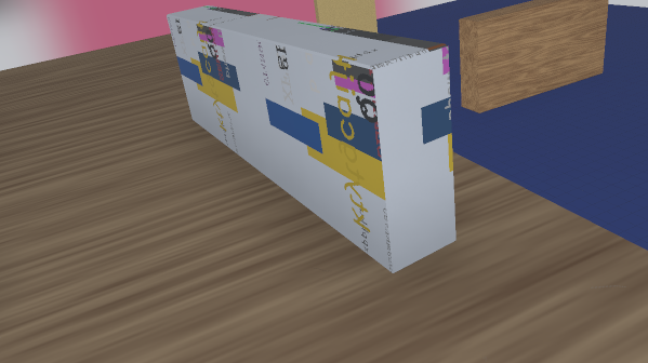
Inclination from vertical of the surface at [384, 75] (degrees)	0
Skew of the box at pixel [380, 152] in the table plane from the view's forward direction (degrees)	28
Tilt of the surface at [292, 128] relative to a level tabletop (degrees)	90
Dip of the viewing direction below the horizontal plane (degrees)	28
